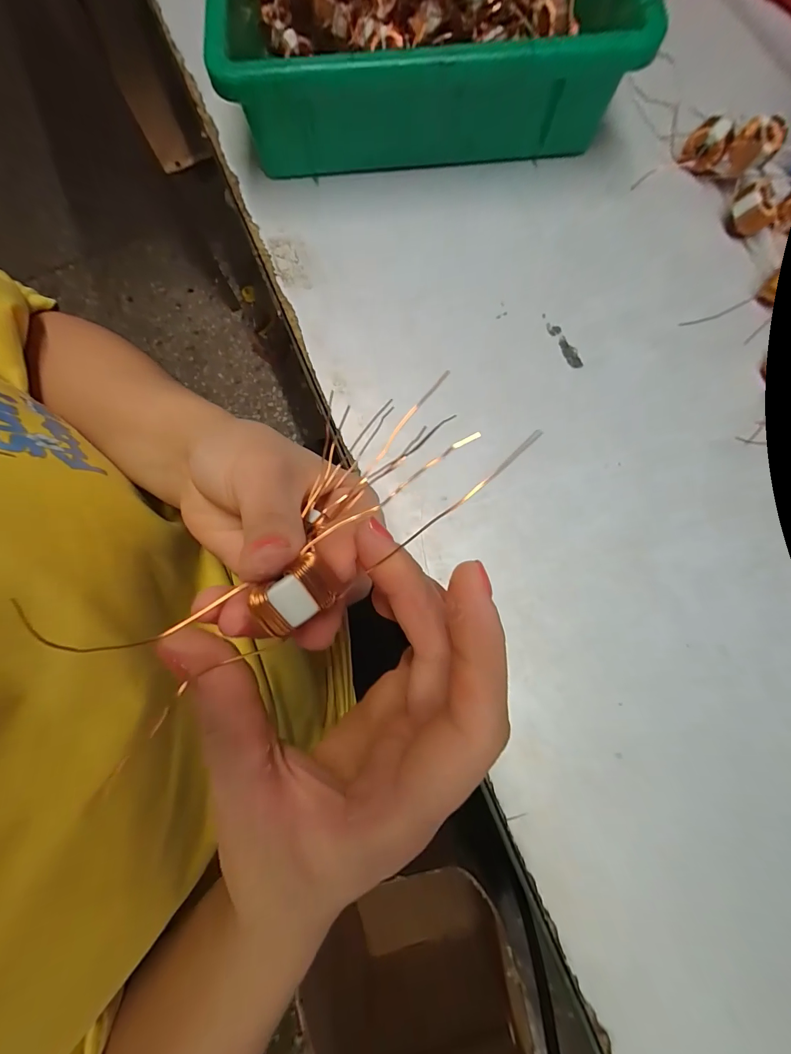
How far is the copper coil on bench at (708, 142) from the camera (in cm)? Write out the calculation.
Edge pixels: (724, 116), (690, 172)
Physical span: about 4.2 cm
Apparent span = sqrt((724 - 690)^2 + (172 - 116)^2) = 66 px
Focal length: about 380 px
Depth = focal length * physical span / apparent span = 380 * 4.2 / 66 = 24.2 cm
